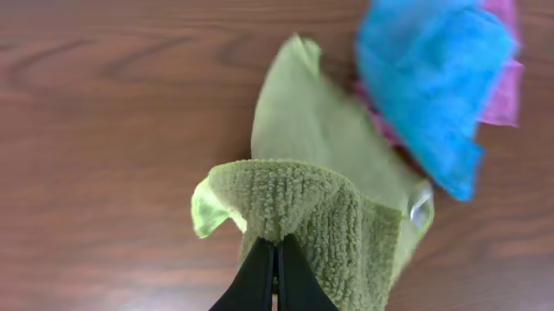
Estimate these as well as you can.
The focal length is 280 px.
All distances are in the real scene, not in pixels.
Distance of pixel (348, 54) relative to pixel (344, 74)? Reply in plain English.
I'd say 28 mm.
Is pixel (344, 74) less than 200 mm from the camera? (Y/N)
N.
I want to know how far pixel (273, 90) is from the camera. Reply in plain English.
I'd say 332 mm.
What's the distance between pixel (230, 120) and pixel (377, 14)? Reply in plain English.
Roughly 227 mm in a straight line.
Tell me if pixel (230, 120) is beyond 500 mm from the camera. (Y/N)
N.
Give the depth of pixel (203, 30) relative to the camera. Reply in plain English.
344 mm from the camera.
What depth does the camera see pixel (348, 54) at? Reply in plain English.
Its depth is about 349 mm.
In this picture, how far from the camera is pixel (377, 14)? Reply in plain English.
348 mm, roughly.
